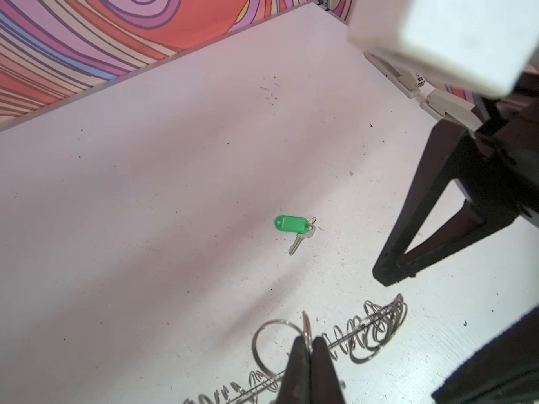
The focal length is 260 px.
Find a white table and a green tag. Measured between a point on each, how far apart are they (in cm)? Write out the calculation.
White table: pixel (133, 218), depth ≈ 34.7 cm
Green tag: pixel (291, 223), depth ≈ 37.4 cm
Difference across the image ≈ 20.8 cm
Depth difference = 37.4 − 34.7 = 2.7 cm
Distance = √(difference across the image² + depth difference²) = √(20.8² + 2.7²) = 21.0 cm
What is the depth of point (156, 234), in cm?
34.2
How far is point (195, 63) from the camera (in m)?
0.504
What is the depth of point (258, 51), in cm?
54.8
